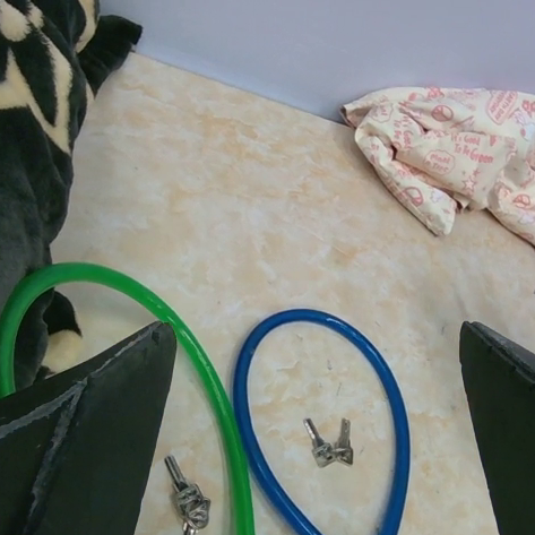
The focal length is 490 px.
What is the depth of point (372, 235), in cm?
61.4
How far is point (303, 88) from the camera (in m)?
0.701
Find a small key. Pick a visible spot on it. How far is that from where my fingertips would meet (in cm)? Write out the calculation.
Where the fingertips would meet: pixel (316, 335), depth ≈ 14.9 cm
Small key: pixel (343, 452), depth ≈ 41.4 cm
Forward = object depth - fingertip depth = 41.4 - 14.9 = 26.5 cm
Right of the fingertips ≈ 2.3 cm
Down from the fingertips ≈ 13.4 cm
Distance = sqrt(forward^2 + right^2 + down^2) = sqrt(26.5^2 + 2.3^2 + 13.4^2) = 29.8 cm
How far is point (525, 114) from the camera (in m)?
0.760
